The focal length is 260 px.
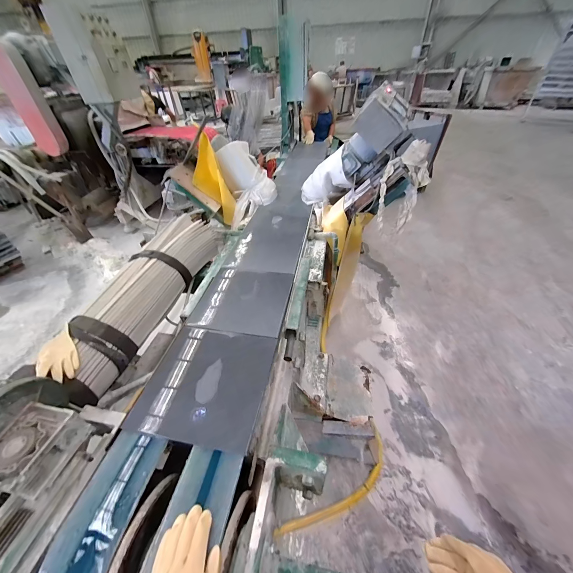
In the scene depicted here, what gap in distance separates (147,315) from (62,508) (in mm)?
594

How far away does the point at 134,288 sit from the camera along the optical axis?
39.67 inches

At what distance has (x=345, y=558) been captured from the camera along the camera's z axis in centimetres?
95.4

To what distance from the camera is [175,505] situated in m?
0.487

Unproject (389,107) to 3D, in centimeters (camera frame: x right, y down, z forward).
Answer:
(41.3, -71.5, 102.4)

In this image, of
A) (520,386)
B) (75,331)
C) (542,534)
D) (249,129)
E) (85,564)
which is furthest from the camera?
(249,129)

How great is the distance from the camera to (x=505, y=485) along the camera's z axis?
1.088 m

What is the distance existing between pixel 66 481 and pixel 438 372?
163.5 cm

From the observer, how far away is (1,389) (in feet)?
1.917

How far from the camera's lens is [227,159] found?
1430mm

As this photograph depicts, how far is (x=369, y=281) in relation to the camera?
6.733 feet

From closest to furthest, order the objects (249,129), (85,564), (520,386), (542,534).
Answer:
(85,564) → (542,534) → (520,386) → (249,129)

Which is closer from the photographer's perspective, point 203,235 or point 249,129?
point 203,235

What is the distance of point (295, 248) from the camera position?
1171 mm

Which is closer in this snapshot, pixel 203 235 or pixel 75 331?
pixel 75 331

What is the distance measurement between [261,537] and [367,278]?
181.7cm

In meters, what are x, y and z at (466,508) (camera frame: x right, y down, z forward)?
(0.725, 0.893, 1.033)

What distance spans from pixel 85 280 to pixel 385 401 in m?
2.469

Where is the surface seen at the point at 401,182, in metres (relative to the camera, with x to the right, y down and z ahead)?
(0.544, -0.490, 1.212)

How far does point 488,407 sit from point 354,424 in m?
0.864

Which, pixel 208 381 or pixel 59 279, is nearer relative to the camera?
pixel 208 381

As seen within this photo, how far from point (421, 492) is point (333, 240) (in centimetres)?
116.2

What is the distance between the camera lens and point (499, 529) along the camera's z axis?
0.987 metres
